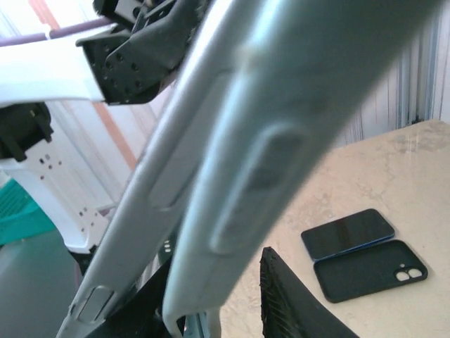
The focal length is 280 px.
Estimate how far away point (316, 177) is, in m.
0.655
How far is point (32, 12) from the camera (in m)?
0.585
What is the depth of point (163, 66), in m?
0.213
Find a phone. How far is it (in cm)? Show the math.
Position in the image: (364, 228)
Opposite edges: (306, 247), (386, 221)
Span in the image = sqrt((386 - 306)^2 + (247 - 221)^2) = 84 px
True span: about 14.5 cm
Depth = focal length * true span / span in the image = 280 * 14.5 / 84 = 48.3 cm
